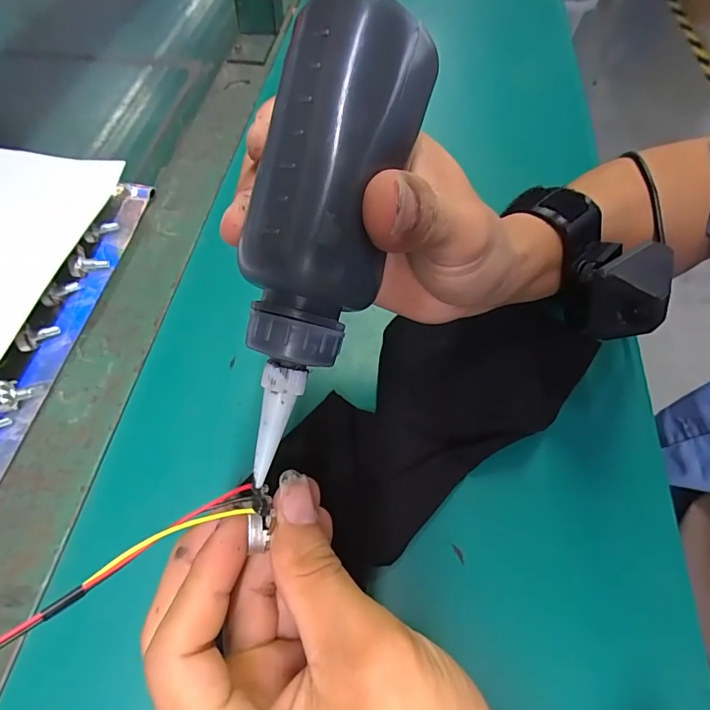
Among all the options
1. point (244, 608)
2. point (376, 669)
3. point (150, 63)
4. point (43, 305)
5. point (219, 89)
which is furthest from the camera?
point (150, 63)

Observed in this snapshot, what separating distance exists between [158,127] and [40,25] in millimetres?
539

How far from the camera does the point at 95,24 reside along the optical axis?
0.750 metres

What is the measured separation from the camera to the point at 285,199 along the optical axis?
11.9 centimetres

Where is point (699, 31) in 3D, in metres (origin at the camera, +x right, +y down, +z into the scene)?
(1.345, -1.273, 1.820)

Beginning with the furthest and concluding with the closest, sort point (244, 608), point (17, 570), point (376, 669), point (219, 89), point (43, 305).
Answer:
point (219, 89)
point (43, 305)
point (17, 570)
point (244, 608)
point (376, 669)

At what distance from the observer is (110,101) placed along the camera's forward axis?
42.4 centimetres

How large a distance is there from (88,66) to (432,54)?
518mm

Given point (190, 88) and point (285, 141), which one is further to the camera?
point (190, 88)

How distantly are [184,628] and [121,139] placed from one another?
1.390 ft

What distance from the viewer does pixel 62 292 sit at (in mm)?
294

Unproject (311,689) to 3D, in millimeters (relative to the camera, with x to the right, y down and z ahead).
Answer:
(-12, 88, 117)

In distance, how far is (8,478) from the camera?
0.233 metres

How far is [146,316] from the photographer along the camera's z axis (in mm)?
288

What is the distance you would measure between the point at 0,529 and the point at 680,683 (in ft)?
1.089

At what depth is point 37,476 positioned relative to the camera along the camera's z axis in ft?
0.768

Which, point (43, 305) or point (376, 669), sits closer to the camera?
point (376, 669)

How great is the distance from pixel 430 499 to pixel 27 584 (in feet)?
0.663

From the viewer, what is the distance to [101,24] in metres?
0.752

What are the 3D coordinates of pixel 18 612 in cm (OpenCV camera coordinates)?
(-15.9, 12.1, 20.3)

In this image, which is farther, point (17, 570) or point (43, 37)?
point (43, 37)

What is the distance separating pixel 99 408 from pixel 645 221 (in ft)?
1.072

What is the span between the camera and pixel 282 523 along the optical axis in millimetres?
140
